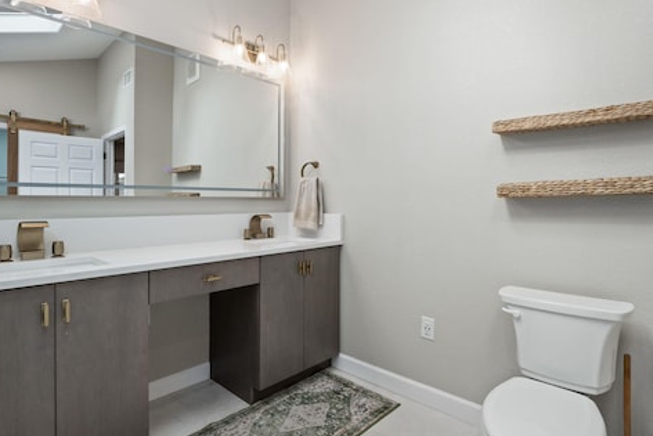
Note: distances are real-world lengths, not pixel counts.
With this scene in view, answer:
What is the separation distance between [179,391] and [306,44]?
7.74 feet

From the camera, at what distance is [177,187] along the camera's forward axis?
2207mm

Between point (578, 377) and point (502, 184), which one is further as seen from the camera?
point (502, 184)

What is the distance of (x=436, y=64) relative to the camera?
2.09m

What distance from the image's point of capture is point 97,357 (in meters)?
1.44

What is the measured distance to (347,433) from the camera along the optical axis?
6.13ft

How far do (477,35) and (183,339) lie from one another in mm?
2273

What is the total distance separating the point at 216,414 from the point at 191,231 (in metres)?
1.00

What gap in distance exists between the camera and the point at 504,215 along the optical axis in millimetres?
1885

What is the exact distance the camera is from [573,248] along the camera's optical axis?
171cm

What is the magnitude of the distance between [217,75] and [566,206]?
6.59ft

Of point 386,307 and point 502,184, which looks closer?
point 502,184

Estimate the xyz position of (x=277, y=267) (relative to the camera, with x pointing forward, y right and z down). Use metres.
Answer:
(2.12, -0.27, 0.27)

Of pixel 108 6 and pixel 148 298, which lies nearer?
pixel 148 298

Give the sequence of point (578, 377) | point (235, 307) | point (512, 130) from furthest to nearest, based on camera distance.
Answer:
point (235, 307)
point (512, 130)
point (578, 377)

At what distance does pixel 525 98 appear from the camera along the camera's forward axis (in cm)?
181

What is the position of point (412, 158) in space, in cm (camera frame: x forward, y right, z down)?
(219, 48, -33)

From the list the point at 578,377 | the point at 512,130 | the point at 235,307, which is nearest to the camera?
the point at 578,377

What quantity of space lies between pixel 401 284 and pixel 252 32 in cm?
188

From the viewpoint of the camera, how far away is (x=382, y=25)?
7.57 feet

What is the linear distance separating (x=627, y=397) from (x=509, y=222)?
0.80 meters

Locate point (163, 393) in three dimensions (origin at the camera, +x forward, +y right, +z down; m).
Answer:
(2.16, -0.91, 0.99)

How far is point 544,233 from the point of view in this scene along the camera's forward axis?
1.78 meters
